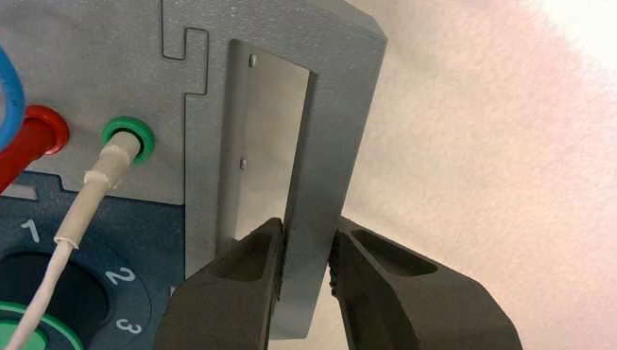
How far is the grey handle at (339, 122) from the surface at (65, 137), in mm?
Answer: It's about 75 millimeters.
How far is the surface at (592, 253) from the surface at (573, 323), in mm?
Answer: It's about 76 millimeters.
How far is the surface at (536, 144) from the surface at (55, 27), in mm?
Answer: It's about 234 millimeters.
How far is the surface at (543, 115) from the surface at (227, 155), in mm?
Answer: It's about 184 millimeters.
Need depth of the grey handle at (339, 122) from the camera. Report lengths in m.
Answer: That's 0.103 meters.
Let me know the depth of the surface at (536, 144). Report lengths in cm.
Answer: Somewhere near 23.0 centimeters.
